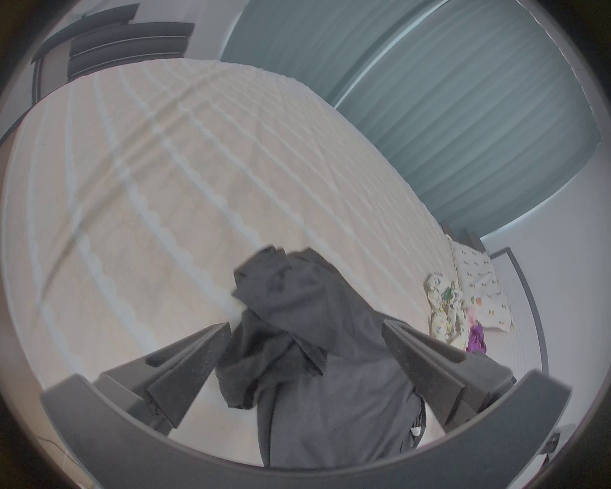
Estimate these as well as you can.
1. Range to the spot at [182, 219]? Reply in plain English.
Seen from the camera, the spot at [182, 219] lies at a depth of 6.1 in.
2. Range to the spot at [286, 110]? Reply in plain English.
Seen from the camera, the spot at [286, 110] lies at a depth of 17.3 in.
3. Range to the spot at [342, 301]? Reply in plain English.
Seen from the camera, the spot at [342, 301] lies at a depth of 8.0 in.
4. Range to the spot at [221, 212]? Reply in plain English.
Seen from the camera, the spot at [221, 212] lies at a depth of 7.3 in.
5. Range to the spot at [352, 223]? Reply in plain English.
Seen from the camera, the spot at [352, 223] lies at a depth of 13.0 in.
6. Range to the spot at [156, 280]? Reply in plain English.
Seen from the camera, the spot at [156, 280] lies at a depth of 4.7 in.
